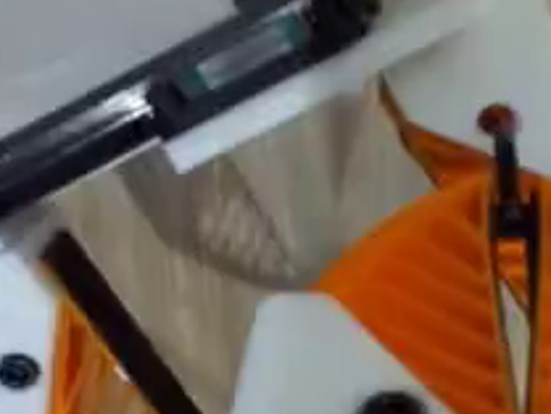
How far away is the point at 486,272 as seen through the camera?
6.82 inches

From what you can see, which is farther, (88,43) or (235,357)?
(235,357)

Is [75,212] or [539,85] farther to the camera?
[75,212]

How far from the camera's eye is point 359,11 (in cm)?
20.1

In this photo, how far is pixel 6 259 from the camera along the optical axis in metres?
0.240

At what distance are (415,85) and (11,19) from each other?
0.279ft

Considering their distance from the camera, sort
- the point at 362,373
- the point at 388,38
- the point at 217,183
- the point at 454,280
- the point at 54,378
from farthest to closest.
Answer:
1. the point at 217,183
2. the point at 54,378
3. the point at 388,38
4. the point at 454,280
5. the point at 362,373

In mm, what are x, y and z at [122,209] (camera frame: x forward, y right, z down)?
(433, -62, 1)

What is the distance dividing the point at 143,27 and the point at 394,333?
74 millimetres

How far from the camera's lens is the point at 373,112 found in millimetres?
402

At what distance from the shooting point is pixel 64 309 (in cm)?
24.7

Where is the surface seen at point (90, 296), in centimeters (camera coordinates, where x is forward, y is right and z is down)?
(25.5, -4.4, 2.2)

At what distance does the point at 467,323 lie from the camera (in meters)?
0.166

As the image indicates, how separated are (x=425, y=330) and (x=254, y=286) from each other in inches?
10.72

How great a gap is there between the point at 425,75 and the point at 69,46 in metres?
0.074

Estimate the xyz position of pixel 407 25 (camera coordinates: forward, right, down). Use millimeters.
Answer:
(198, 27, -38)

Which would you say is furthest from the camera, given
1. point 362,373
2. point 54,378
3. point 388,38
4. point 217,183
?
point 217,183

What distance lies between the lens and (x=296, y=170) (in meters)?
0.415

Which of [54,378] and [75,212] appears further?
[75,212]

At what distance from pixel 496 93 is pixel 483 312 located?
65 mm

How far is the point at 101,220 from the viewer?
17.18 inches

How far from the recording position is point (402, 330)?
168 mm

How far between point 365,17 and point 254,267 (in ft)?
0.795
